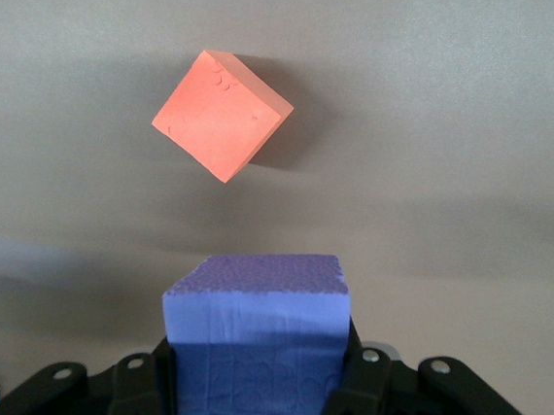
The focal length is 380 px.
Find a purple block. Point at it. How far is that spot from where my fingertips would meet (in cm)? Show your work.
Where the fingertips would meet: at (267, 320), depth ≈ 16.4 cm
Purple block: at (258, 323), depth ≈ 11.8 cm
Ahead = object depth - fingertip depth = 11.8 - 16.4 = -4.6 cm
Right of the fingertips ≈ 0.0 cm
Down from the fingertips ≈ -1.6 cm
Straight-line distance = sqrt(ahead^2 + right^2 + down^2) = sqrt((-4.6)^2 + 0.0^2 + (-1.6)^2) = 4.9 cm
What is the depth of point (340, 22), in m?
0.263
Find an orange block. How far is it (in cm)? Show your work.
Position in the image: (222, 113)
Opposite edges: (181, 80), (260, 146)
Apparent size = sqrt((260 - 181)^2 + (146 - 80)^2) = 103 px
Real size ≈ 6.3 cm
Distance = focal length * real size / apparent size = 380 * 6.3 / 103 = 23.2 cm
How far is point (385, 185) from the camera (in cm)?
29.2
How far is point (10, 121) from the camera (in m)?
0.322
